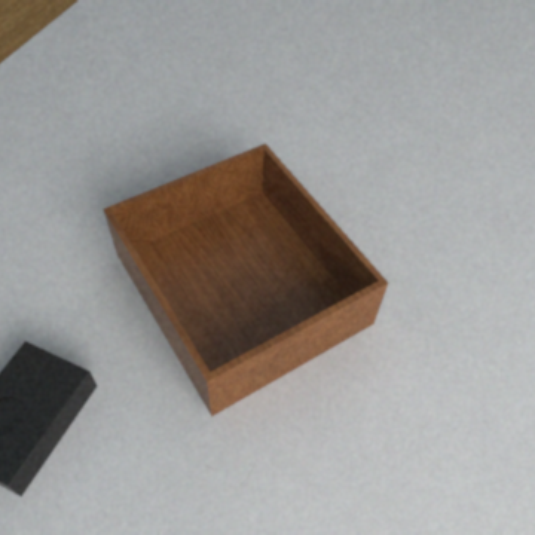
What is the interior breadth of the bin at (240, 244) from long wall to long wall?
about 0.161 m

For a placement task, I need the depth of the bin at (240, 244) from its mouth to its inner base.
about 0.064 m

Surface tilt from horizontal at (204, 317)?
about 0 degrees

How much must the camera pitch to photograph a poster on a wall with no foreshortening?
about 54 degrees

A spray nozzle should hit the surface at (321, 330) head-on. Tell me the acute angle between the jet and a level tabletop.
about 0 degrees

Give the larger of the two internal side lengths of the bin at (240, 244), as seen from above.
about 0.185 m

